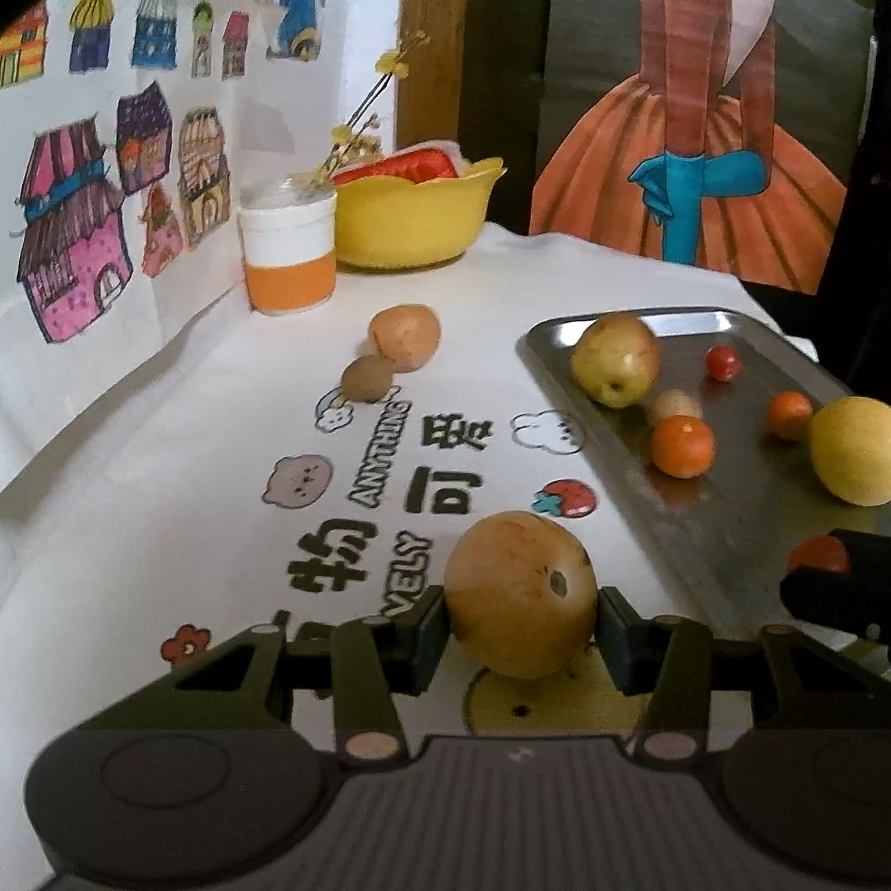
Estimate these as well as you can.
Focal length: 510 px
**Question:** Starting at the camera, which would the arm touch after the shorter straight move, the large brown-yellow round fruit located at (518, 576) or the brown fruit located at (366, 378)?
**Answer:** the large brown-yellow round fruit

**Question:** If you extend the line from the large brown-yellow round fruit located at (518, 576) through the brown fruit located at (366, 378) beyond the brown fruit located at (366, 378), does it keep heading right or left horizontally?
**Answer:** left

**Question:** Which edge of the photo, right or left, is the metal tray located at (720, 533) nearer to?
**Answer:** right

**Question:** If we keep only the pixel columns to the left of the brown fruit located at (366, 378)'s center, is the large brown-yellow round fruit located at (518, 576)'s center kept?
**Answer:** no

